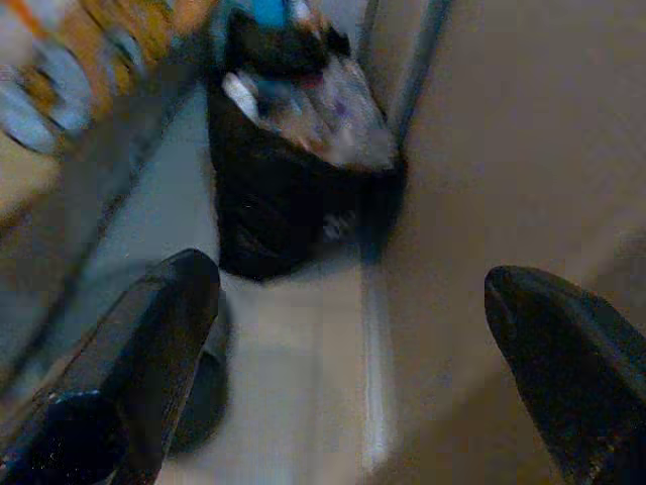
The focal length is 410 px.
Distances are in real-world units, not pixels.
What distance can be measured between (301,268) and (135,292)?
0.92 meters

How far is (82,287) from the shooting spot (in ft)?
2.84

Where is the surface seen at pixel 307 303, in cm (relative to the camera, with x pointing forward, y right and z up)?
(92.4, -3.2, -14.5)

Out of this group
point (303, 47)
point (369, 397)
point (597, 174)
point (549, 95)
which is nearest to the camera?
point (597, 174)

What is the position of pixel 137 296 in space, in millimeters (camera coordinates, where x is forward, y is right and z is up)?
(74, -33, -10)

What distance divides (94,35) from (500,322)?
0.84m

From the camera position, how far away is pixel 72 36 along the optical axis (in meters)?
0.66

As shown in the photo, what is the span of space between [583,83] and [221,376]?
69.5 centimetres

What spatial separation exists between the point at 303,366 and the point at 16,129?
1.992 feet

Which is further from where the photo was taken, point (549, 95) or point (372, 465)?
point (372, 465)

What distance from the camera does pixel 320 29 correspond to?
1245 mm

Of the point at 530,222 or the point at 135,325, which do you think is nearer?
the point at 135,325

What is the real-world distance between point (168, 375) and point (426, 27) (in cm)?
84.1

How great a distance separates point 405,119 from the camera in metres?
0.90

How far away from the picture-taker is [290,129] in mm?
830

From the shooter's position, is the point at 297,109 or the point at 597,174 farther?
the point at 297,109

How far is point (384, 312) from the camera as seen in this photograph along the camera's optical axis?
0.89m

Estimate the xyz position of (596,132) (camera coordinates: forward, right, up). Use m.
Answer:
(0.332, 0.223, 0.086)

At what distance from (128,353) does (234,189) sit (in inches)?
33.38

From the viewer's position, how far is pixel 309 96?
3.000 ft

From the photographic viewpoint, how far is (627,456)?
0.06 m

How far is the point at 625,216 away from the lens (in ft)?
0.97

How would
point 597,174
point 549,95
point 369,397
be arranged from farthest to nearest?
point 369,397 > point 549,95 > point 597,174
